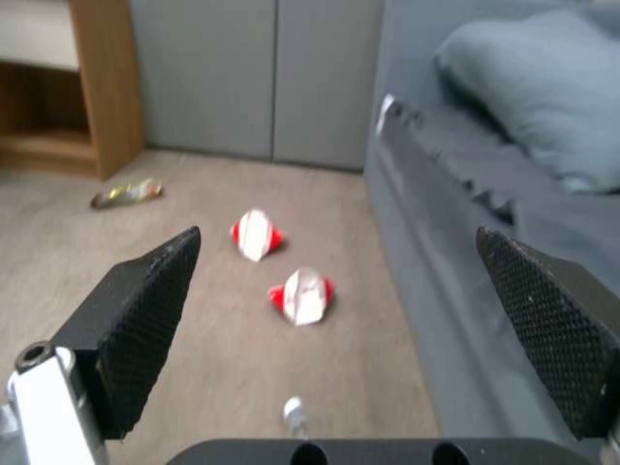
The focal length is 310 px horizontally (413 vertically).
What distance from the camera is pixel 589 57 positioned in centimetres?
64.5

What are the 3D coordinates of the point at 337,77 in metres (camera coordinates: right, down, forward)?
(0.103, -0.456, 1.215)

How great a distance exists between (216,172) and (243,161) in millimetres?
143

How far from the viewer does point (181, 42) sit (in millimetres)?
1169

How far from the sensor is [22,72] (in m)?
1.113

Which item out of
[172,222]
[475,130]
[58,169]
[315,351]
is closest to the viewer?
[315,351]

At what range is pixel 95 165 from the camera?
1058mm

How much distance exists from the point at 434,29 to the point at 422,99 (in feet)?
0.537

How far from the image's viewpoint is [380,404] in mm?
553

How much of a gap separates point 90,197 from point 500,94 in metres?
1.155

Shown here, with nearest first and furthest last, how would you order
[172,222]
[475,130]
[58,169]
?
[475,130], [172,222], [58,169]

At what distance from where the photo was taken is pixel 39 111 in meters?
1.191

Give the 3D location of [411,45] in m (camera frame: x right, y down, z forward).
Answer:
(0.328, -0.463, 1.021)

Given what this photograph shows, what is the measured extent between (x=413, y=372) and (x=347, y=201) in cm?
60.4

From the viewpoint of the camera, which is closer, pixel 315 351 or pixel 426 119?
pixel 315 351

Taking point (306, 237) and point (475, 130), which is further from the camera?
point (306, 237)

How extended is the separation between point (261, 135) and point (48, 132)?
78.5 centimetres

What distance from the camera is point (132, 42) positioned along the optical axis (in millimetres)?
1150

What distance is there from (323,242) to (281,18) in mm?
663

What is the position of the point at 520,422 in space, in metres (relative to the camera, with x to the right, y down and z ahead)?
(0.215, 0.144, 0.320)

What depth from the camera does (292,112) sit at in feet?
4.164

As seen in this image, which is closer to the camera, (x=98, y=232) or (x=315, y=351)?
(x=315, y=351)

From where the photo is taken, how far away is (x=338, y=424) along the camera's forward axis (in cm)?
51.4
